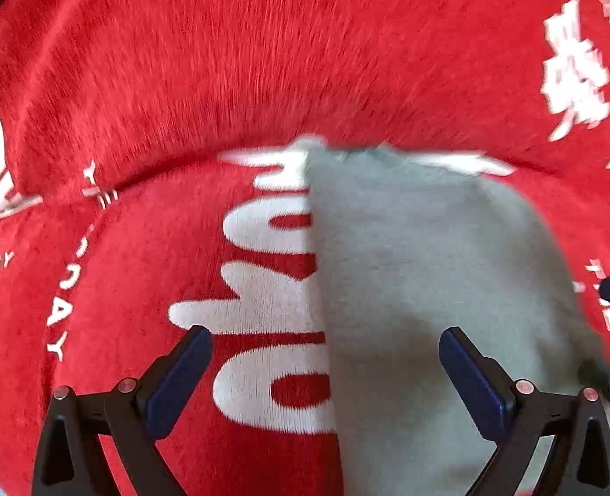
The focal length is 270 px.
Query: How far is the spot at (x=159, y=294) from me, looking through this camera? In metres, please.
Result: It's 0.195 metres away.
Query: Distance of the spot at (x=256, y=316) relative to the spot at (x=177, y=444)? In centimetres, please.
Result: Best guess: 11.2 centimetres.
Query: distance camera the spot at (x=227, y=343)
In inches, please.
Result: I'd estimate 6.7 inches.
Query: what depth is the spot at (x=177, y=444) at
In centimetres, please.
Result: 13.1 centimetres, roughly.
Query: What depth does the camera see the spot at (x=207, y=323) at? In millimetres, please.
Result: Roughly 180 millimetres from the viewpoint.
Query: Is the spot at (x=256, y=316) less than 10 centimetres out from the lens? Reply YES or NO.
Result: NO
